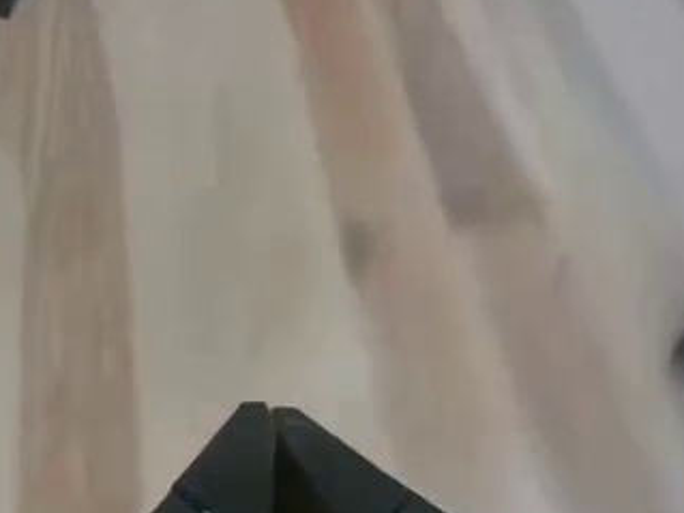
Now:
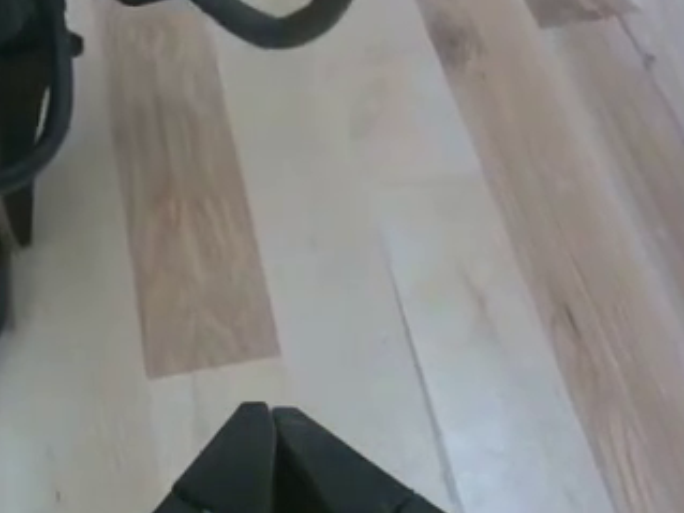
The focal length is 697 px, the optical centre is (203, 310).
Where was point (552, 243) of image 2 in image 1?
[439, 473]
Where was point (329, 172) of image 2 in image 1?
[220, 383]
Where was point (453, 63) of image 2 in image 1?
[359, 264]
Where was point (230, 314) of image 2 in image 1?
out of view
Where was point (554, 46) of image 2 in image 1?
[463, 249]
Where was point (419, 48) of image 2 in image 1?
[326, 249]
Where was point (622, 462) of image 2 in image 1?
out of view
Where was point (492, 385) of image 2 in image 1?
out of view
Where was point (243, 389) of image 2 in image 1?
out of view
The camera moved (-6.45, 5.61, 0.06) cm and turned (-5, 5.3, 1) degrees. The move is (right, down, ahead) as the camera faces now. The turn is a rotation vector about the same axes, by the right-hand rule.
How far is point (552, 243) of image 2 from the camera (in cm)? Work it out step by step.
Same point in image 1: (439, 473)
Lens distortion: small
Without the rotation = (439, 473) rotated by (5, -5.3, -1) degrees = (368, 403)
Parallax in x = 368 - 552 = -184 px
Pixels from centre = 368 - 203 = 165 px
Depth = (focal length * move right - pixels from centre * move ahead) / parallax = (697 * (-6.45) - 165 * 0.06) / (-184) = (-4495.65 - 9.9) / (-184) = -4505.55 / (-184) = 24.5 cm
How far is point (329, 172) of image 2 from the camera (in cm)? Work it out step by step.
Same point in image 1: (220, 383)
Lens distortion: small
Without the rotation = (220, 383) rotated by (5, -5.3, -1) degrees = (156, 322)
Parallax in x = 156 - 329 = -173 px
Pixels from centre = 156 - 203 = -47 px
Depth = (focal length * move right - pixels from centre * move ahead) / parallax = (697 * (-6.45) - (-47) * 0.06) / (-173) = (-4495.65 - (-2.82)) / (-173) = -4492.83 / (-173) = 26.0 cm
